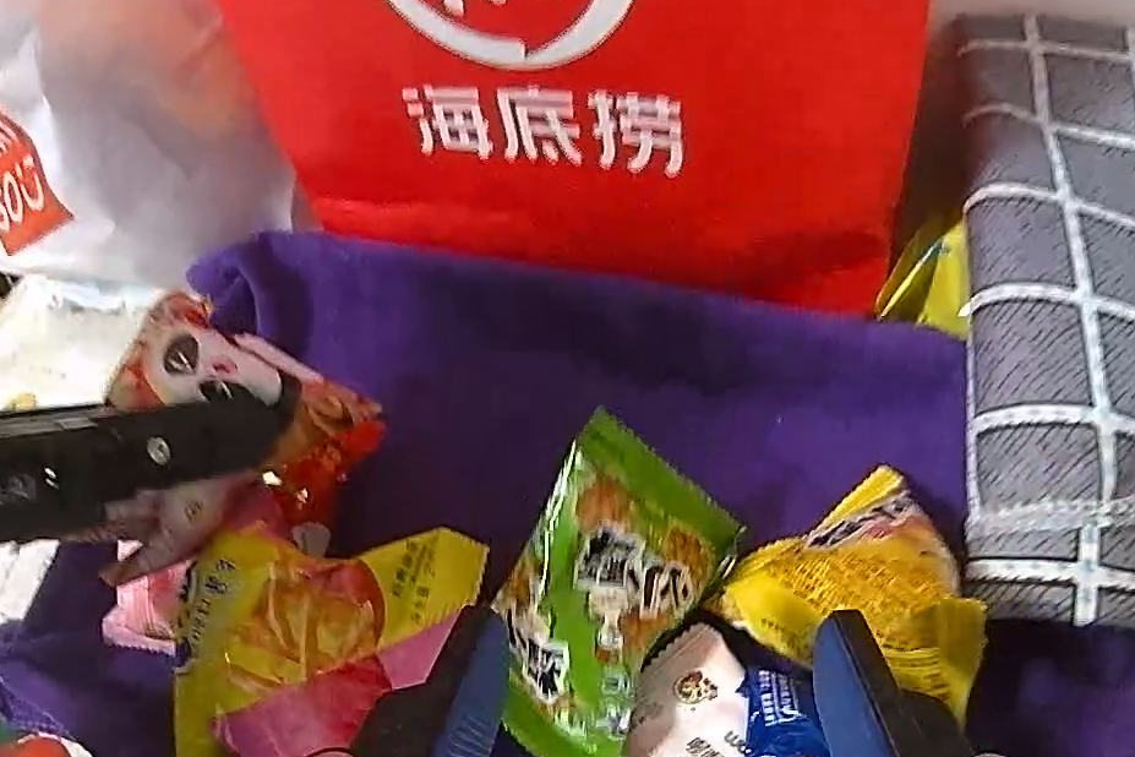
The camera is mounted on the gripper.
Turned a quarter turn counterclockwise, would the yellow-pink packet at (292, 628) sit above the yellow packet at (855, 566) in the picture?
no
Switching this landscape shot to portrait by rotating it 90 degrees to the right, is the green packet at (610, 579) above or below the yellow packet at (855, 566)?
above
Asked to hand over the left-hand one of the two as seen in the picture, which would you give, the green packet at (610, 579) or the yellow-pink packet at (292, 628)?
the yellow-pink packet
